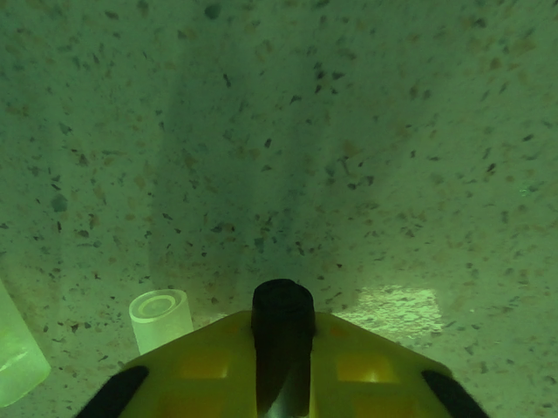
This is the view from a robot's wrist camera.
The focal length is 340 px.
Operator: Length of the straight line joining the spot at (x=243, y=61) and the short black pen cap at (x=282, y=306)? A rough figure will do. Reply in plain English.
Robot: The 3D distance between the spot at (x=243, y=61) and the short black pen cap at (x=282, y=306) comes to 6 centimeters.
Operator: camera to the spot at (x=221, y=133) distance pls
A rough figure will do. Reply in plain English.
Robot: The camera sees the spot at (x=221, y=133) at a depth of 8 centimeters.
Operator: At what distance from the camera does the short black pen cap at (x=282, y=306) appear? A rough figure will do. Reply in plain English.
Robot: The short black pen cap at (x=282, y=306) lies at roughly 8 centimeters from the camera.
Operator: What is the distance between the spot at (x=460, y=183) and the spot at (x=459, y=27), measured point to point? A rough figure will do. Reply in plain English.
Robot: The direct distance between the spot at (x=460, y=183) and the spot at (x=459, y=27) works out to 4 centimeters.
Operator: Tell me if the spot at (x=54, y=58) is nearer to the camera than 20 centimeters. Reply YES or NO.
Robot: YES.
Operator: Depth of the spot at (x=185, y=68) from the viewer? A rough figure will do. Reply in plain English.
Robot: The range from the camera to the spot at (x=185, y=68) is 8 centimeters.
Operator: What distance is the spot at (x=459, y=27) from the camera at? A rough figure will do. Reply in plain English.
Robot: Relative to the camera, the spot at (x=459, y=27) sits at a depth of 8 centimeters.
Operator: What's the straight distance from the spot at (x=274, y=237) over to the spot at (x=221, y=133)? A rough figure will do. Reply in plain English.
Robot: A straight line from the spot at (x=274, y=237) to the spot at (x=221, y=133) would be 3 centimeters long.
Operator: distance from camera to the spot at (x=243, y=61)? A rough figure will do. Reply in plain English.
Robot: The range from the camera to the spot at (x=243, y=61) is 8 centimeters.
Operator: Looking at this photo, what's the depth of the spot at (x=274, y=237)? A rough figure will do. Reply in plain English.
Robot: The camera sees the spot at (x=274, y=237) at a depth of 9 centimeters.
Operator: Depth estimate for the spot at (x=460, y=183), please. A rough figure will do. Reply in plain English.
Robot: The spot at (x=460, y=183) appears at a camera distance of 9 centimeters.
